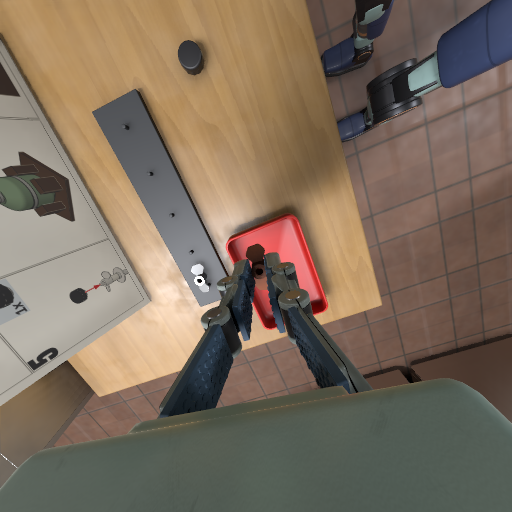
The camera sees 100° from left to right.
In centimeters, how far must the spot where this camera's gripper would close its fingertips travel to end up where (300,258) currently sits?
15.3

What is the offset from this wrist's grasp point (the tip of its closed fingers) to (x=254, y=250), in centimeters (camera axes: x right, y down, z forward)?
(-0.4, -2.3, 1.3)

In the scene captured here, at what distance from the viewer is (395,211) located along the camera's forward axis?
103.4cm

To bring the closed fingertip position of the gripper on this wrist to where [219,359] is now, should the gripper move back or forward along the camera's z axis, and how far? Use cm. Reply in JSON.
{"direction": "back", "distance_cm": 7.0}

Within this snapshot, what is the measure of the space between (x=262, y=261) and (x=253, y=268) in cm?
1.2

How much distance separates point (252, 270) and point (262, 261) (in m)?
0.01

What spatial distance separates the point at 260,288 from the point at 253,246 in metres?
0.04

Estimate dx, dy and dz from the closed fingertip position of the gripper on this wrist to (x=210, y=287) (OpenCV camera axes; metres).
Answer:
(-0.070, 0.029, 0.148)

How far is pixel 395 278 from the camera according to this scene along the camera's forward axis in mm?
1145

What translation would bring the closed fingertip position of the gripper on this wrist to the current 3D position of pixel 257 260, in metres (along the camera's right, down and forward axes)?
(-0.001, -0.014, 0.017)

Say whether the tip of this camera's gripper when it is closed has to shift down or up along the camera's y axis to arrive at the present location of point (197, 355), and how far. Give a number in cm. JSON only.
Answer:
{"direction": "down", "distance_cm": 2.3}

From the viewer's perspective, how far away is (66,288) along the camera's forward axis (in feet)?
0.83

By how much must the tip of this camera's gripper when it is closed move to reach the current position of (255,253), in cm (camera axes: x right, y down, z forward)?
(-0.3, -2.0, 1.4)

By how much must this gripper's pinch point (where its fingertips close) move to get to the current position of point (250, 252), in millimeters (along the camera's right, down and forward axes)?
(-7, -21, 13)

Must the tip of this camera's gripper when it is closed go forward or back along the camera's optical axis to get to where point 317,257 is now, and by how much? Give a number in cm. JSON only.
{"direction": "forward", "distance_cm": 14.2}

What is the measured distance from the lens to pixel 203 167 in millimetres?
274

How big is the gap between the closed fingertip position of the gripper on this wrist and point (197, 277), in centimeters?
15.1

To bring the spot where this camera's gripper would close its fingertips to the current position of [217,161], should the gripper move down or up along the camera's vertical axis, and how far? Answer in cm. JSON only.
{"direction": "up", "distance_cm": 13.9}

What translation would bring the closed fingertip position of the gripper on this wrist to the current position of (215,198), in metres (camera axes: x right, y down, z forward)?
(-0.057, -0.095, 0.117)

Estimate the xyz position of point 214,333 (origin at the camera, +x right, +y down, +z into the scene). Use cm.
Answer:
(-1.9, 3.6, 9.9)
